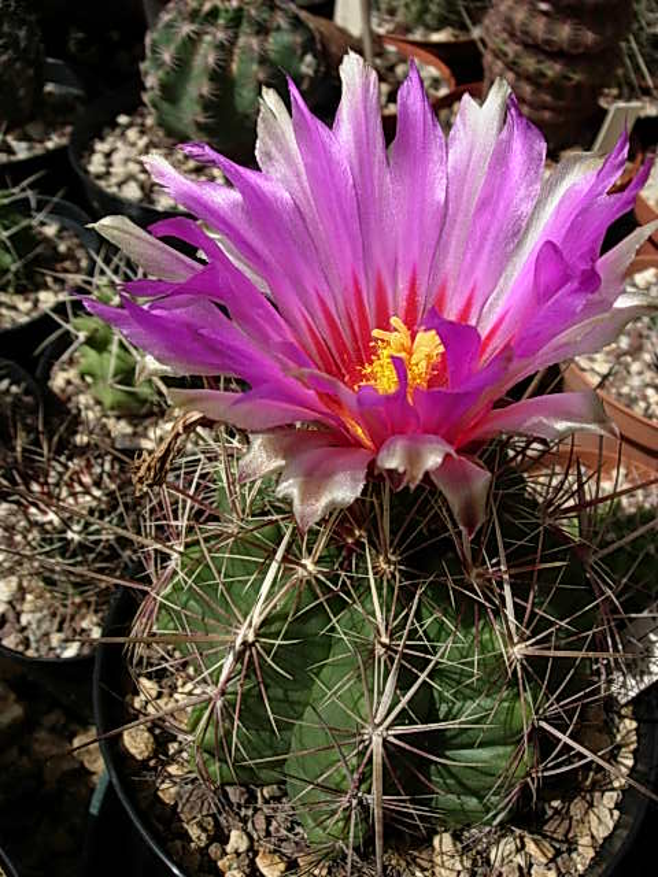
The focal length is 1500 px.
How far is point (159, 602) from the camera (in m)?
0.283
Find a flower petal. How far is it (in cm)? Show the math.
Location: (145, 248)
Edge pixels: (99, 221), (189, 276)
Span in the image = sqrt((189 - 99)^2 + (276 - 221)^2) = 105 px
Real span: about 1.7 cm
Depth = focal length * real span / span in the image = 1500 * 1.7 / 105 = 24.3 cm
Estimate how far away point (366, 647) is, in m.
0.254
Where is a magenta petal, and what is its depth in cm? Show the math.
Location: (366, 165)
Edge pixels: (352, 52), (391, 285)
Span in the image = sqrt((391 - 352)^2 + (285 - 52)^2) = 236 px
Real span: about 3.9 cm
Depth = focal length * real span / span in the image = 1500 * 3.9 / 236 = 24.8 cm
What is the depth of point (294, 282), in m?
0.245
